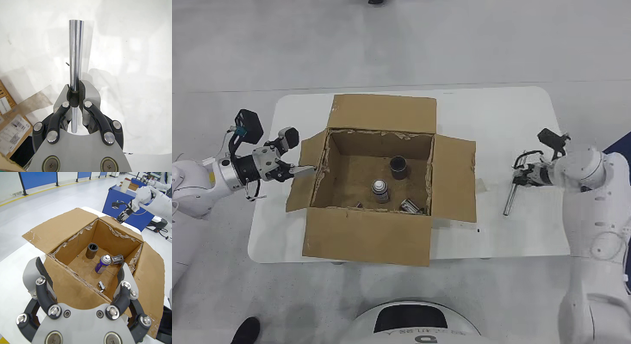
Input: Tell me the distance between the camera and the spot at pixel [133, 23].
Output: 79 millimeters
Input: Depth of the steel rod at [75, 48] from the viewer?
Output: 87 millimeters
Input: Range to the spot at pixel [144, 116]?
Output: 137 millimeters
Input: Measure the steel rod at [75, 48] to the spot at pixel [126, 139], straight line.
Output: 225 millimeters
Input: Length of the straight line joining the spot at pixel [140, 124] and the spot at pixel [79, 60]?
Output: 164 millimeters
